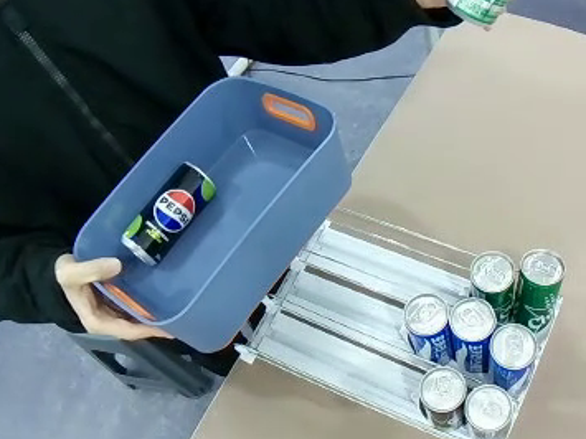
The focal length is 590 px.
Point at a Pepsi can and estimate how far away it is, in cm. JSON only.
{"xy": [155, 231], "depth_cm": 61.5}
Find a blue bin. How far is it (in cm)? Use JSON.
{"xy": [266, 142], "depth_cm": 69.7}
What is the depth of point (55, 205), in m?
0.651
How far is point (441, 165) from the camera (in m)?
0.903
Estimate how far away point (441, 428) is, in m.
0.724
